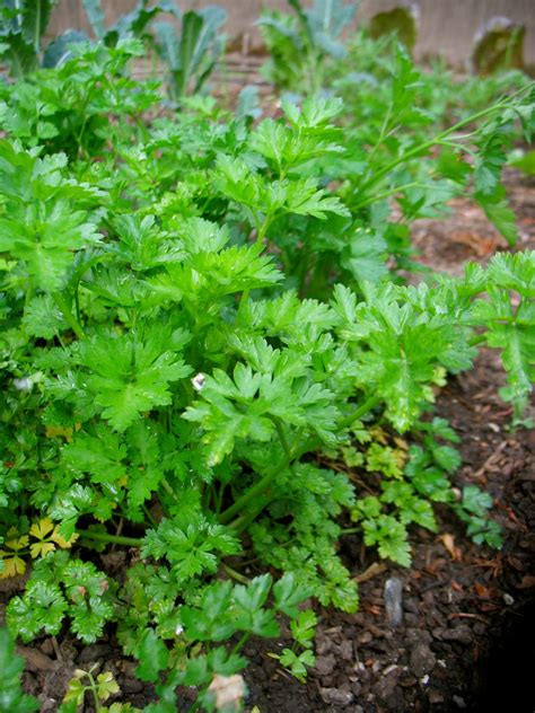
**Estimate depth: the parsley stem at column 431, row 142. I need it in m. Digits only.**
0.808

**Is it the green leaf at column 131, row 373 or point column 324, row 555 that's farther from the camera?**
point column 324, row 555

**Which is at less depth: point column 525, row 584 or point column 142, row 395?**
point column 142, row 395

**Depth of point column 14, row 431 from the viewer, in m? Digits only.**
0.717

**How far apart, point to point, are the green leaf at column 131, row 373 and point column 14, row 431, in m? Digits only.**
0.135

